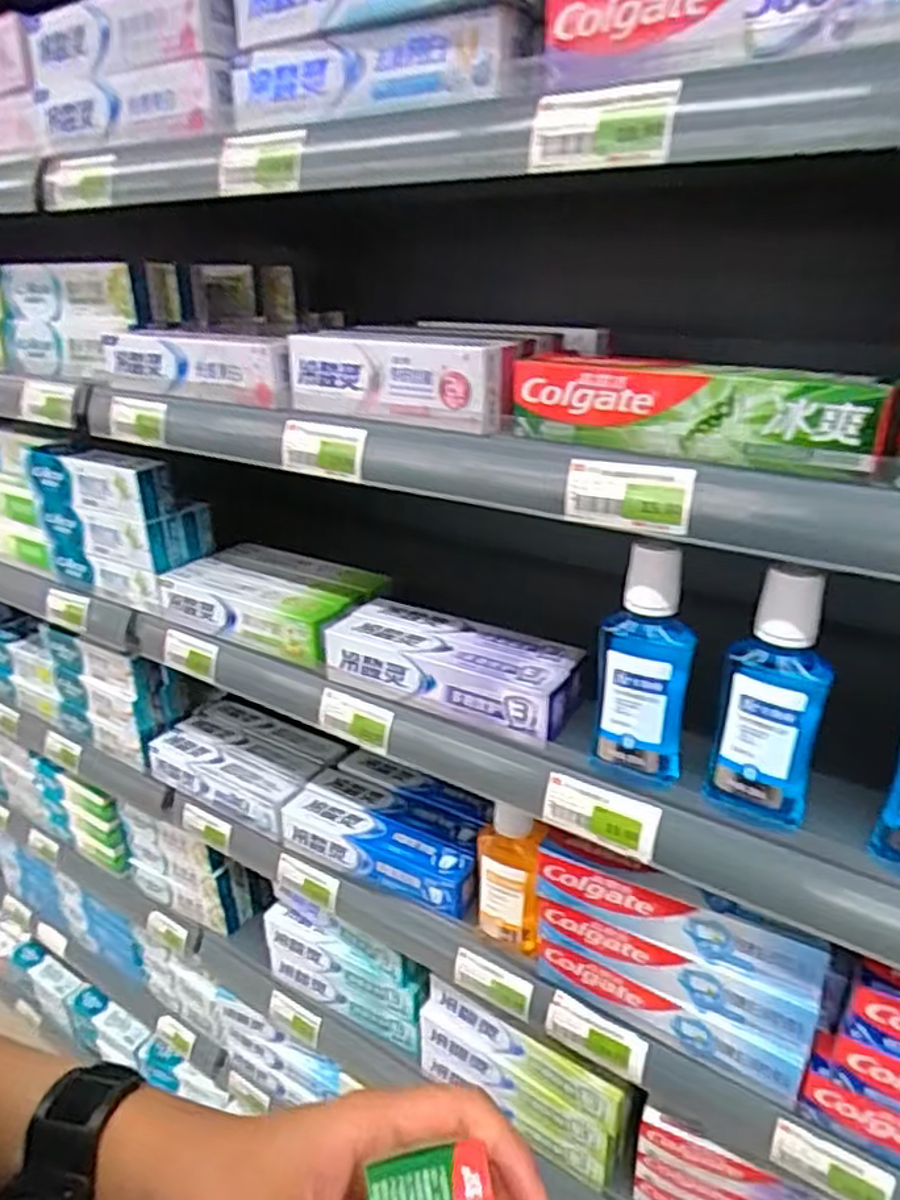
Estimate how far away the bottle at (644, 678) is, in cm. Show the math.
Edges: (660, 544), (632, 773)
True span ≈ 16.8 cm
Span in the image = √((660 − 632)² + (773 − 544)²) = 231 px
Focal length ≈ 780 px
Distance from the camera = focal length × true span / span in the image = 780 × 16.8 / 231 = 56.7 cm
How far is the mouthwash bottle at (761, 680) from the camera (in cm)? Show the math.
Edges: (802, 569), (749, 819)
True span ≈ 17.1 cm
Span in the image = √((802 − 749)² + (819 − 569)²) = 256 px
Distance from the camera = focal length × true span / span in the image = 780 × 17.1 / 256 = 52.1 cm
